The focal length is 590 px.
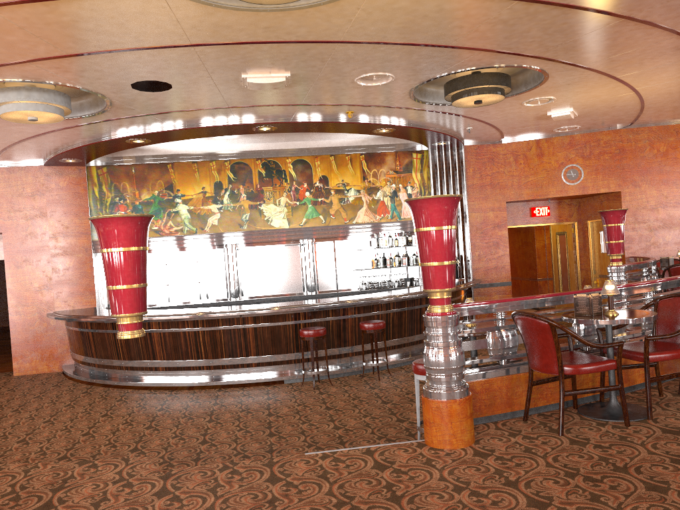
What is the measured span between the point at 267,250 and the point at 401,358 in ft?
12.2

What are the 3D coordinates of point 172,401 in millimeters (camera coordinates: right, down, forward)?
(-2086, 1726, 7353)

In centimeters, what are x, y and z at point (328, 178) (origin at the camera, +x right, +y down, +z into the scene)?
(-22, -158, 1103)

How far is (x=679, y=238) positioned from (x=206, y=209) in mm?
8489

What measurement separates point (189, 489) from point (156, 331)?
5050 mm

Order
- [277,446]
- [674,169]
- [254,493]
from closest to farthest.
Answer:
[254,493]
[277,446]
[674,169]

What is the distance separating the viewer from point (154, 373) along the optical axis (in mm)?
8325

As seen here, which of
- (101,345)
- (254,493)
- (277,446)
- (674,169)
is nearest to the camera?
(254,493)

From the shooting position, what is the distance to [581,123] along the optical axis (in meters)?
9.97

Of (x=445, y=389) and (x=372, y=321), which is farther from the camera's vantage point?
(x=372, y=321)

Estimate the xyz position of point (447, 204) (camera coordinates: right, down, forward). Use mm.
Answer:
(689, -372, 3757)

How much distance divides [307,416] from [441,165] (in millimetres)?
6420

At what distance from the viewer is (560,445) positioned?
369 cm

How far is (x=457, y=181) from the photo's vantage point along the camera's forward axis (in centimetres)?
1109

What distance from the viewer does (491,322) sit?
5471 millimetres

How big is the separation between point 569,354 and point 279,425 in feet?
9.80

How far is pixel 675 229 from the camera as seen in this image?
10.5 meters

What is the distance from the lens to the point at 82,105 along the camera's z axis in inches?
284

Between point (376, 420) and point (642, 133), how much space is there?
25.6 ft

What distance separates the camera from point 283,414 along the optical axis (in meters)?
6.37

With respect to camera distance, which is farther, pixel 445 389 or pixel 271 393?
pixel 271 393

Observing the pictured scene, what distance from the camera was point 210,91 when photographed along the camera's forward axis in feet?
21.6

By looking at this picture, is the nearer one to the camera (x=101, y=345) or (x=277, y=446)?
(x=277, y=446)
